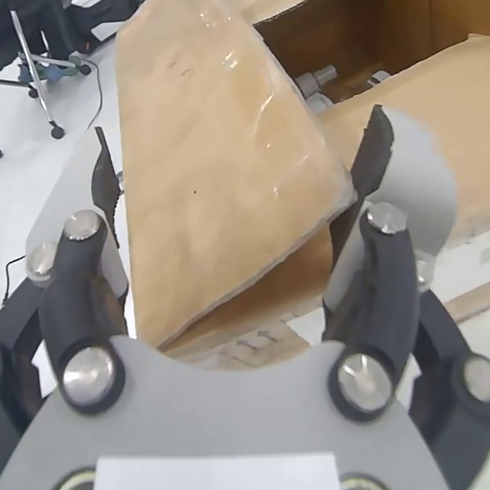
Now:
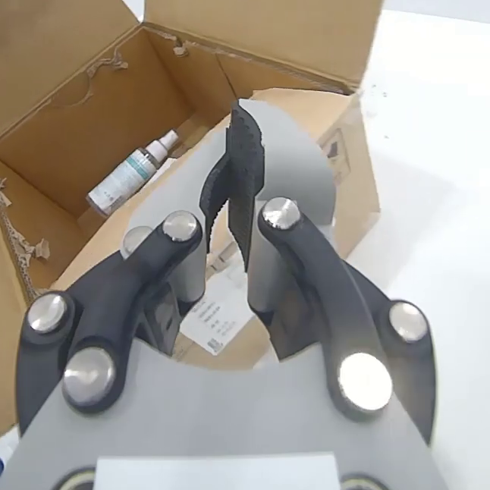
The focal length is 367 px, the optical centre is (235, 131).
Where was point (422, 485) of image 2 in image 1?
on the gripper
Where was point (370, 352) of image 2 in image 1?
on the gripper
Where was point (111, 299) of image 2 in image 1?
on the gripper
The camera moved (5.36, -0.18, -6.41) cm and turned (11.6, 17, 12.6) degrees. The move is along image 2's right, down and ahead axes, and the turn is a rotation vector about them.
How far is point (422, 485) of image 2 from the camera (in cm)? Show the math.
In image 1: it moves with the camera, so can't triangulate
Estimated depth ~ 4.6 cm
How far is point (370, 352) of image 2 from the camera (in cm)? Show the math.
In image 1: it moves with the camera, so can't triangulate
Estimated depth ~ 6.0 cm
